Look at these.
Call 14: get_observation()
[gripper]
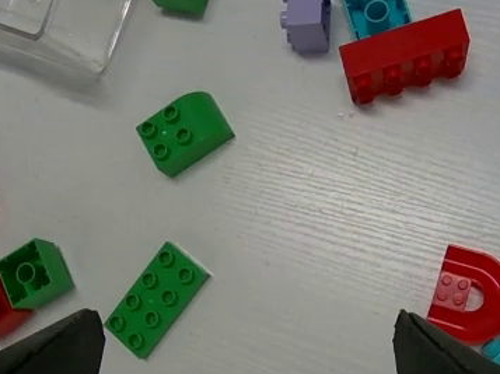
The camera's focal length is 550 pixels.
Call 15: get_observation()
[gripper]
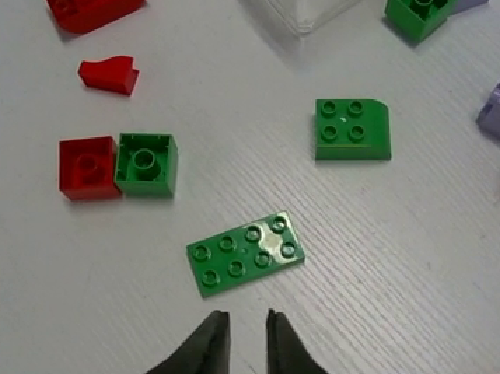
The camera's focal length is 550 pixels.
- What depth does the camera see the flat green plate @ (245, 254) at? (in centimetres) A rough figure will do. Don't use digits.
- thirty-two centimetres
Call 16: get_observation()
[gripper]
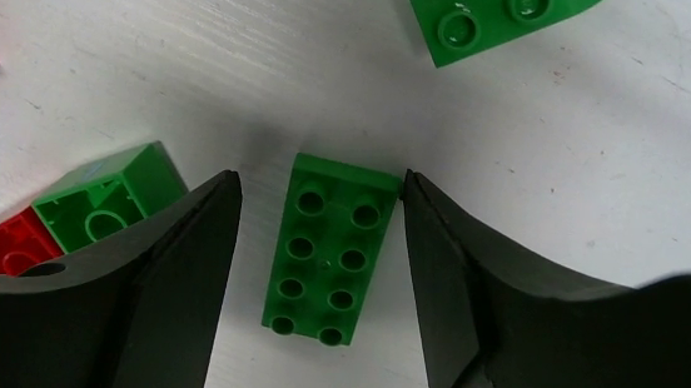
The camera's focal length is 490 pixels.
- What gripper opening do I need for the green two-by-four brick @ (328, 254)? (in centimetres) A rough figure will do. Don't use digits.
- three centimetres
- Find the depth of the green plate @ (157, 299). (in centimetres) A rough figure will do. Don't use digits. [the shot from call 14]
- thirty-two centimetres
